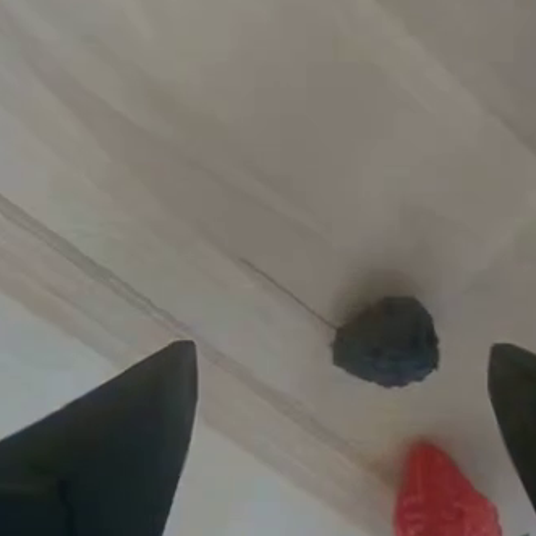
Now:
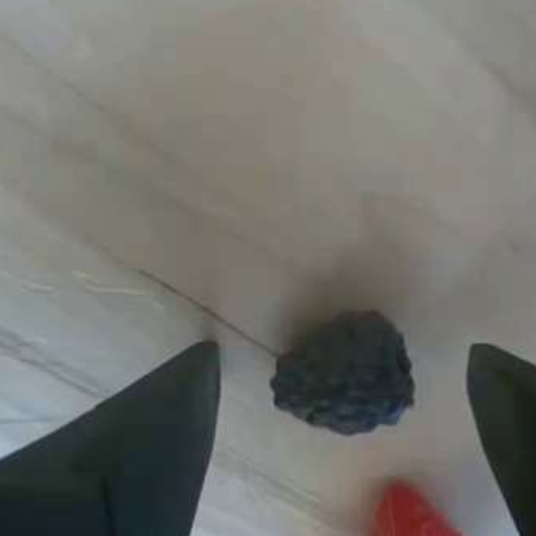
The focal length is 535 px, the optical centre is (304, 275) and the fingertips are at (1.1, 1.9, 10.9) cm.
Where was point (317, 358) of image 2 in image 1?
[364, 329]
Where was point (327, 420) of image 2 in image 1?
[371, 374]
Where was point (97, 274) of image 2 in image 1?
[210, 259]
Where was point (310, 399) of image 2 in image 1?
[357, 356]
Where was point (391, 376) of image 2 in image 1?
[421, 345]
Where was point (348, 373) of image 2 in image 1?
[388, 340]
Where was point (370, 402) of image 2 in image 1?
[403, 359]
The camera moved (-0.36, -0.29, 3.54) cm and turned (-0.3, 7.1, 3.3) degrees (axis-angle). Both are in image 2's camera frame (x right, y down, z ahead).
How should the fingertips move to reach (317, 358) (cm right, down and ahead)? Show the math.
Same point in image 1: (364, 329)
Lens distortion: small
Corrected for the turn = (364, 329) rotated by (0.3, -7.1, -3.3) degrees = (300, 324)
Disparity in y = 324 − 358 = -34 px
Pixels from centre = 324 − 275 = 49 px
Depth = (focal length × move down − pixels from centre × move ahead) ÷ disparity = (535 × (-0.29) − 49 × 3.54) ÷ (-34) = (-155.15 − 173.46) ÷ (-34) = -328.61 ÷ (-34) = 9.7 cm
Right of the camera = (x − centre x) × depth ÷ focal length = (317 − 304) × 9.7 ÷ 535 = 0.2 cm
Down from the camera = (y − centre y) × depth ÷ focal length = (358 − 275) × 9.7 ÷ 535 = 1.5 cm
Offset = (right, down, depth) − fingertips = (0.2, 1.5, 9.7) − (1.1, 1.9, 10.9) = (-0.9, -0.4, -1.2) cm
Between the fingers? yes
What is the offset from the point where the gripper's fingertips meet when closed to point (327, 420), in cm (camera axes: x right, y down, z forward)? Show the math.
Same point in image 1: (371, 374)
Lens distortion: small
Corrected for the turn = (371, 374) rotated by (0.3, -7.1, -3.3) degrees = (310, 368)
Disparity in y = 368 − 420 = -52 px
Pixels from centre = 368 − 275 = 93 px
Depth = (focal length × move down − pixels from centre × move ahead) ÷ disparity = (535 × (-0.29) − 93 × 3.54) ÷ (-52) = (-155.15 − 329.22) ÷ (-52) = -484.37 ÷ (-52) = 9.3 cm
Right of the camera = (x − centre x) × depth ÷ focal length = (327 − 304) × 9.3 ÷ 535 = 0.4 cm
Down from the camera = (y − centre y) × depth ÷ focal length = (420 − 275) × 9.3 ÷ 535 = 2.5 cm
Offset = (right, down, depth) − fingertips = (0.4, 2.5, 9.3) − (1.1, 1.9, 10.9) = (-0.7, 0.6, -1.6) cm
Between the fingers? yes
